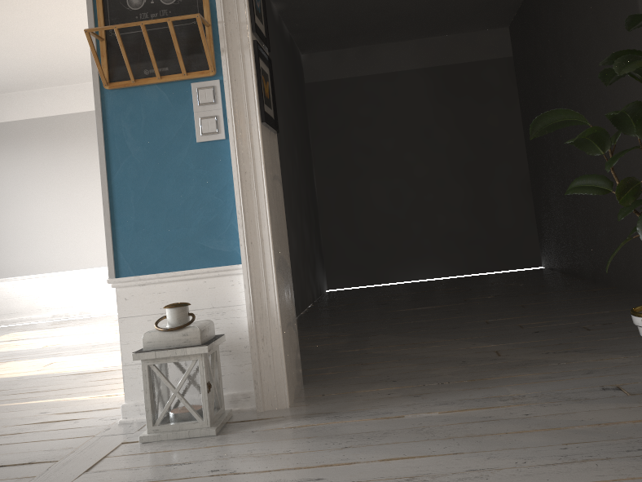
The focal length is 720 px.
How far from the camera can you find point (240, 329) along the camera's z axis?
10.0 ft

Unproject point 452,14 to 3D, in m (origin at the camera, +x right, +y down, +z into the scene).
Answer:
(1.49, -2.56, 7.93)

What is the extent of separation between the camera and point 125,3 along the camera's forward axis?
10.1 feet

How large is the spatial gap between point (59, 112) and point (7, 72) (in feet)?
3.31

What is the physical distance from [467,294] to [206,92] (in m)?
4.13

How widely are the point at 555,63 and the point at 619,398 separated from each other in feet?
15.9

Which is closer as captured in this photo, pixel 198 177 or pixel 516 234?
pixel 198 177

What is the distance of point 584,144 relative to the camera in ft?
8.19

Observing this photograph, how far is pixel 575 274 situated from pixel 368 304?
2.11m

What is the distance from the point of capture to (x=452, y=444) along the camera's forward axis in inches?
89.0

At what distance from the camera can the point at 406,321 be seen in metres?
5.21

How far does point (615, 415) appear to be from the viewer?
2.35 metres

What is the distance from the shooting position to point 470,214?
8.85 metres

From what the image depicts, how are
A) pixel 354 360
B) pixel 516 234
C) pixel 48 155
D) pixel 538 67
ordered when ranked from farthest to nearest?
pixel 48 155
pixel 516 234
pixel 538 67
pixel 354 360

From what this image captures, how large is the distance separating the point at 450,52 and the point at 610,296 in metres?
4.53

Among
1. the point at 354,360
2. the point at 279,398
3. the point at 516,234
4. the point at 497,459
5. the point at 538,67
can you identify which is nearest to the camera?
the point at 497,459

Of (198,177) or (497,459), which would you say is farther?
(198,177)

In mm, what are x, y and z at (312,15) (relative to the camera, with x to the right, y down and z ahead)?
(-93, -2382, 7432)

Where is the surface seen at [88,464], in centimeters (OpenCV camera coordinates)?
(-78, 74, 254)

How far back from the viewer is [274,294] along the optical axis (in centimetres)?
301

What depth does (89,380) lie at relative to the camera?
4.31 m

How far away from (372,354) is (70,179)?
6.55m
